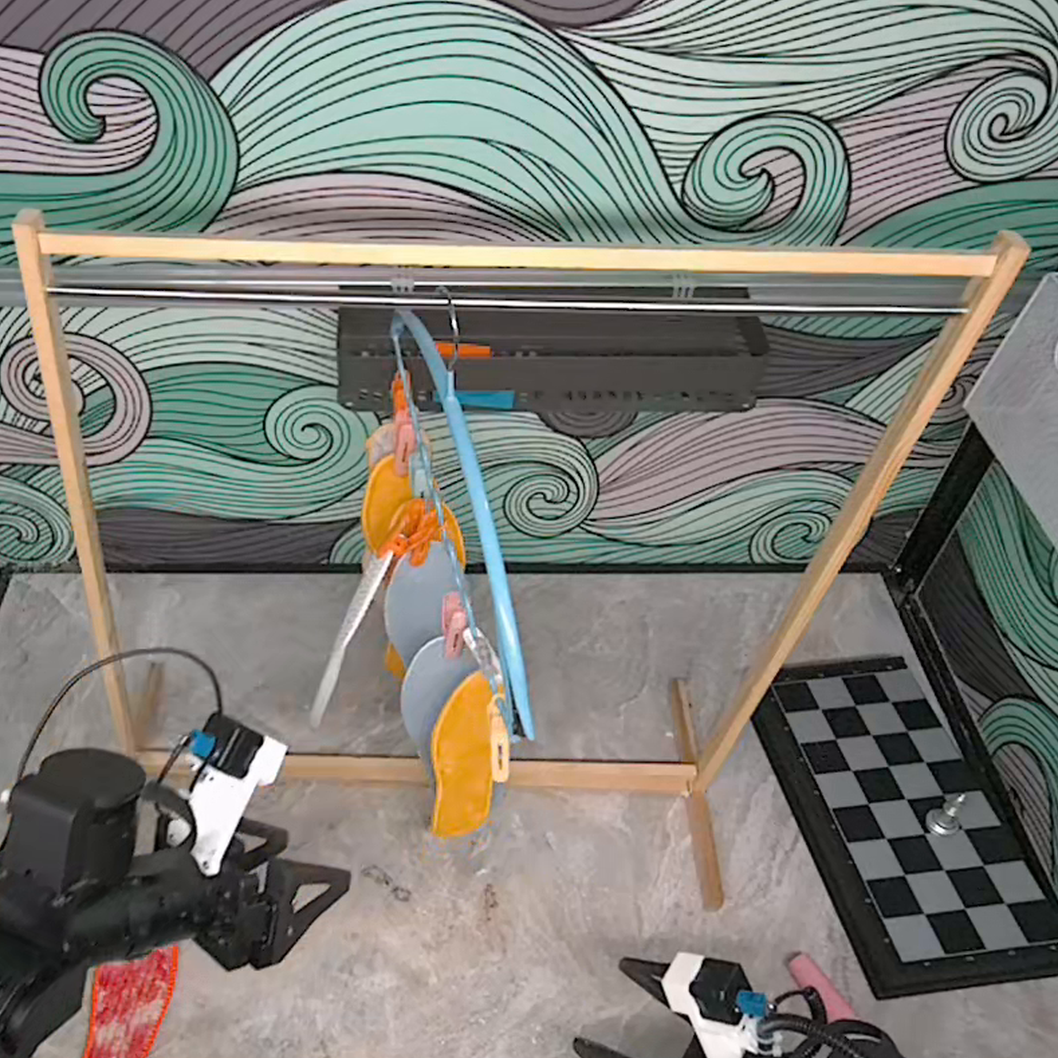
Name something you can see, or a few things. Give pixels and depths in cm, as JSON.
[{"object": "wooden clothes rack", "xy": [693, 770], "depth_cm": 99.1}, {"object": "black white chessboard", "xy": [921, 872], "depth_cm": 92.5}]
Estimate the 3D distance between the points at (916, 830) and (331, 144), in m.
0.86
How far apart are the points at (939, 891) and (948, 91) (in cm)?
71.7
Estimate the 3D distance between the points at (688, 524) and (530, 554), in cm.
20.3
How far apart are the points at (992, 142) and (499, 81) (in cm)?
45.0
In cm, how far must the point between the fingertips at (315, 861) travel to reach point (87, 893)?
18.0
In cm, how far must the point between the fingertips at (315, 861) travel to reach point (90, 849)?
20.1
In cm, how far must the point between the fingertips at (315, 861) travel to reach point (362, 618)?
22.0
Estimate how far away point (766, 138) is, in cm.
87.9
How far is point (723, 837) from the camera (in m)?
0.99
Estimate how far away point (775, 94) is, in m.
0.86
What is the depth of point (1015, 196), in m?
0.92
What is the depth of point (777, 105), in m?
0.86
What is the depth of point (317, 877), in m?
0.63
